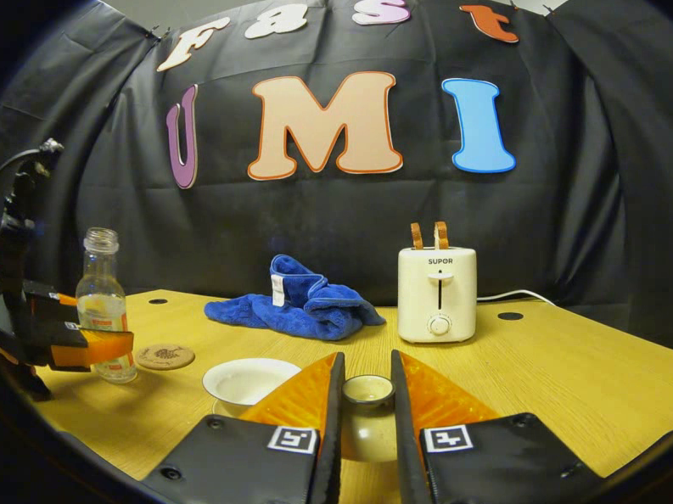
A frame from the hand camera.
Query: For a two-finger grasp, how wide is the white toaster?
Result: 12.2 cm
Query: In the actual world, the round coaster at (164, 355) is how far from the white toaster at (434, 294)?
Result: 41.5 cm
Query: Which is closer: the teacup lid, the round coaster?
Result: the teacup lid
